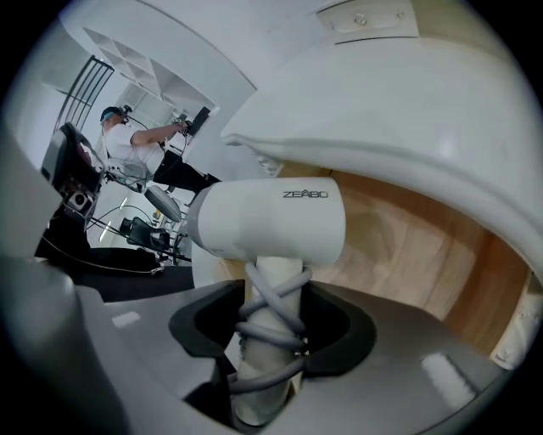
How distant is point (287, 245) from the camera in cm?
7.9

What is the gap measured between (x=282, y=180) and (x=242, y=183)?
0.030m

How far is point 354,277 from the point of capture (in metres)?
0.140

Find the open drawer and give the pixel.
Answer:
[407, 247]

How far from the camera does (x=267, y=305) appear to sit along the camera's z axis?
71mm

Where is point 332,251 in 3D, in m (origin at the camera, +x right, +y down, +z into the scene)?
(0.039, 0.022, 0.076)

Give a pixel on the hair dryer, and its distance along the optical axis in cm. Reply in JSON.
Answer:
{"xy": [267, 220], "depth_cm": 7.8}

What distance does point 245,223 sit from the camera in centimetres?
8.0

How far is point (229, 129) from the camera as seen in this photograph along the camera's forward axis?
201 mm

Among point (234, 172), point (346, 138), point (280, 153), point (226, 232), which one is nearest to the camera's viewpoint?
point (346, 138)

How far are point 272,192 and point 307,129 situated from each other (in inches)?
2.09

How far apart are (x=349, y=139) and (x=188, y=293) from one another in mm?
127

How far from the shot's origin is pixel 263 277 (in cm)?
7.9

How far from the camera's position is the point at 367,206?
155mm

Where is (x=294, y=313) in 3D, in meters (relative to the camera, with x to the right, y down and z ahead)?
(0.016, 0.064, 0.073)

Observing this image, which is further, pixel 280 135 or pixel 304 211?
pixel 280 135

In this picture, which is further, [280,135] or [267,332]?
[280,135]

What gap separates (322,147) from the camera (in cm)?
7.3

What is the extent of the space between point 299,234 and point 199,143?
809 millimetres
